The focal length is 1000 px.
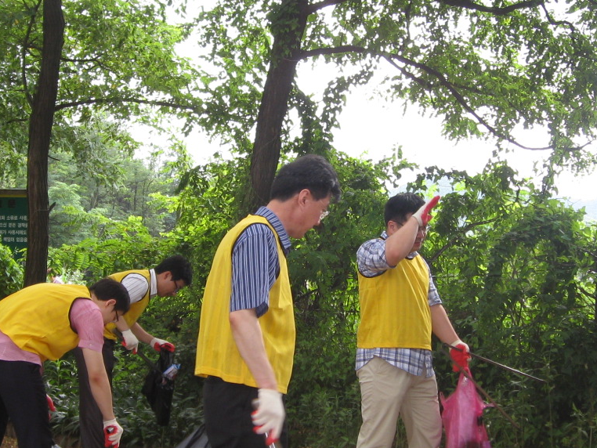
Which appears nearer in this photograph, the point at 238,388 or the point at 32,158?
the point at 238,388

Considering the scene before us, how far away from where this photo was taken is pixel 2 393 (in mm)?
5655

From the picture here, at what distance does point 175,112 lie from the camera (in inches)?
551

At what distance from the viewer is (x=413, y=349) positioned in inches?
225

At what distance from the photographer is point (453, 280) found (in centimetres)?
784

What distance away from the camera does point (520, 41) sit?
34.7ft

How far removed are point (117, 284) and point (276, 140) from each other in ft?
13.4

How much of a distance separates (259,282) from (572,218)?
13.7 ft

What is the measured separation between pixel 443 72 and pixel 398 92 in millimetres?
639

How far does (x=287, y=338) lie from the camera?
3847 millimetres

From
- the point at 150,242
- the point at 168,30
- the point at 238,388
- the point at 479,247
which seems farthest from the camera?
the point at 168,30

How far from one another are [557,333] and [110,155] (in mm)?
11792

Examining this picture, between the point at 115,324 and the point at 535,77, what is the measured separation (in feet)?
18.1

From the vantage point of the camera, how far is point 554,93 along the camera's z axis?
10281 mm

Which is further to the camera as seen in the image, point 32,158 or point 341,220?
point 32,158

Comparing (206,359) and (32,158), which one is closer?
(206,359)

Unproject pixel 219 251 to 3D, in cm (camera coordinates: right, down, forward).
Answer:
(-30, 10, 378)

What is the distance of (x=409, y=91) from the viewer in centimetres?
1124

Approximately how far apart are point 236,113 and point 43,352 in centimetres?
582

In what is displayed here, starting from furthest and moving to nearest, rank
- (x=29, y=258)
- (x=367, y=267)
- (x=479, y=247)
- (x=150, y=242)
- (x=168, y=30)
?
(x=168, y=30), (x=150, y=242), (x=29, y=258), (x=479, y=247), (x=367, y=267)

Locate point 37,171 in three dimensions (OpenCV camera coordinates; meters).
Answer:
(-2.77, -0.55, 10.58)

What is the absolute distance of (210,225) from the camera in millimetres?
10611

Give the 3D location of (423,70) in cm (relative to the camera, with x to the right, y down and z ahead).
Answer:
(132, -162, 1065)
